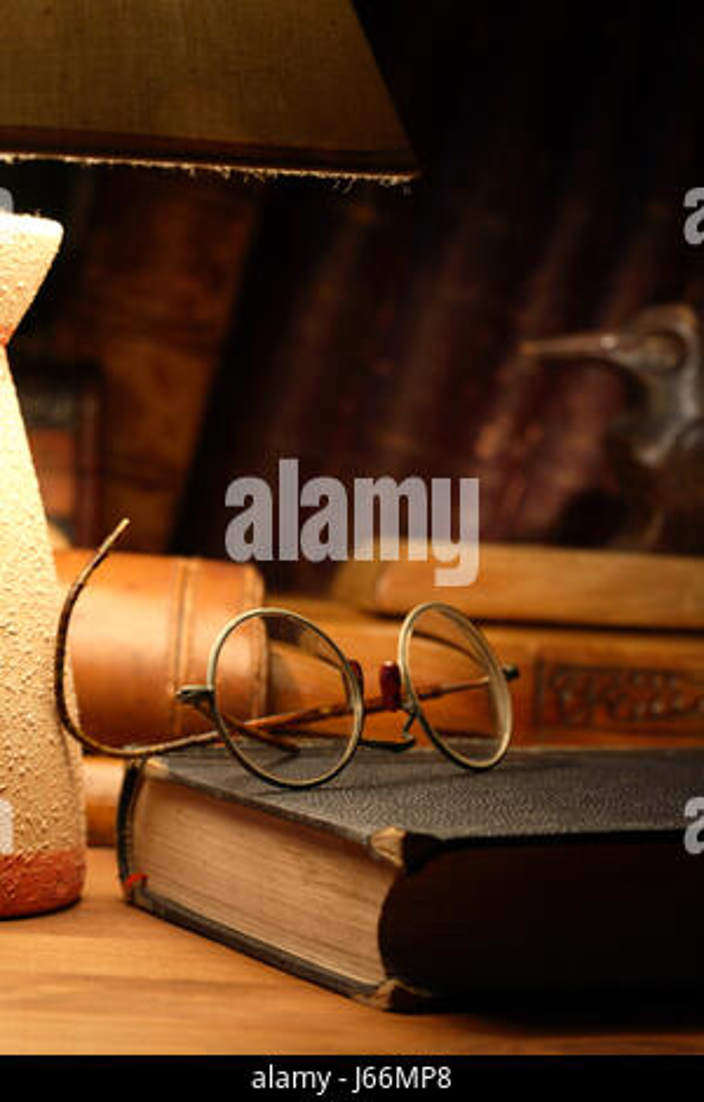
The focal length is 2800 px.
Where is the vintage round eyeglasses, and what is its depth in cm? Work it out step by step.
Position in the image: (332, 692)
Opposite edges: (55, 678), (510, 702)
Span in pixels = √((510 - 55)² + (702 - 678)²) = 456 px
Real span ≈ 11.3 cm
Distance = focal length × real span / span in pixels = 2800 × 11.3 / 456 = 69.4 cm
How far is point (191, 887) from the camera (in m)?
0.651
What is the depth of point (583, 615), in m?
0.825
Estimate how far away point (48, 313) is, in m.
0.988
